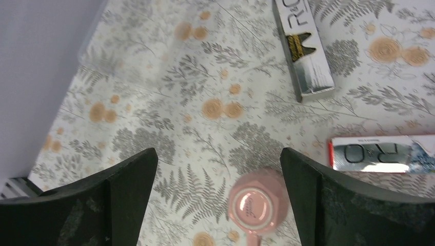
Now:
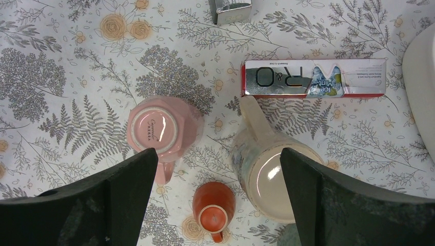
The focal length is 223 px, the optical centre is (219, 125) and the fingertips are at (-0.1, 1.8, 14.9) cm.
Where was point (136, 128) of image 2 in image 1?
[236, 205]
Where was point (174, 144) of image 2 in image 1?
[270, 222]
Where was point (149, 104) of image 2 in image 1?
[248, 184]
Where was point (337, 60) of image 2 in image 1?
out of view
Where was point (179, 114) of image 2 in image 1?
[274, 194]
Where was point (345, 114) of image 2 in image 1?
out of view
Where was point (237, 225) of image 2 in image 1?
out of view
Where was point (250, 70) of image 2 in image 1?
[337, 147]
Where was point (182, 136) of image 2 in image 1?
[276, 214]
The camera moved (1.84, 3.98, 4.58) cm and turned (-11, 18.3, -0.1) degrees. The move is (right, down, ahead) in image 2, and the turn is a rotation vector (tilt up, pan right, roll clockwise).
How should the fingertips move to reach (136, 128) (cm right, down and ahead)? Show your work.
In image 1: (236, 205)
Lens distortion: small
With the camera's turn undone = (236, 205) rotated by (11, -18.3, 0.1) degrees = (164, 160)
Shift in y = 160 − 128 = 32 px
Pixels from centre = 160 − 125 = 35 px
Depth = (focal length × move down − pixels from centre × move ahead) ÷ shift = (223 × 3.98 − 35 × 4.58) ÷ 32 = (887.54 − 160.3) ÷ 32 = 727.24 ÷ 32 = 22.7 cm
Right of the camera = (x − centre x) × depth ÷ focal length = (136 − 219) × 22.7 ÷ 223 = -8.4 cm
Down from the camera = (y − centre y) × depth ÷ focal length = (128 − 125) × 22.7 ÷ 223 = 0.3 cm
Offset = (right, down, depth) − fingertips = (-8.4, 0.3, 22.7) − (-0.1, 1.8, 14.9) = (-8.3, -1.5, 7.8) cm
Would closing now pinch that exact spot? no
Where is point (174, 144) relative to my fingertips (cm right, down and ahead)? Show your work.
In image 1: (270, 222)
Lens distortion: small
With the camera's turn undone = (270, 222) rotated by (11, -18.3, 0.1) degrees = (197, 173)
Shift in y = 173 − 144 = 29 px
Pixels from centre = 173 − 125 = 48 px
Depth = (focal length × move down − pixels from centre × move ahead) ÷ shift = (223 × 3.98 − 48 × 4.58) ÷ 29 = (887.54 − 219.84) ÷ 29 = 667.7 ÷ 29 = 23.0 cm
Right of the camera = (x − centre x) × depth ÷ focal length = (174 − 219) × 23.0 ÷ 223 = -4.6 cm
Down from the camera = (y − centre y) × depth ÷ focal length = (144 − 125) × 23.0 ÷ 223 = 2.0 cm
Offset = (right, down, depth) − fingertips = (-4.6, 2.0, 23.0) − (-0.1, 1.8, 14.9) = (-4.5, 0.2, 8.1) cm
Would closing now pinch that exact spot? no
